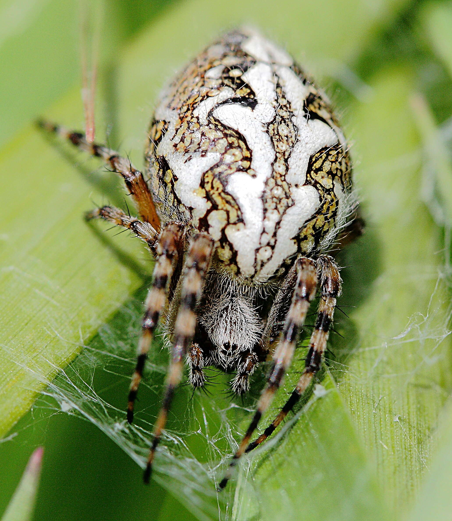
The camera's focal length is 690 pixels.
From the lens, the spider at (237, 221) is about 24mm away.
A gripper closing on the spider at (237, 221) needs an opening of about 10mm.
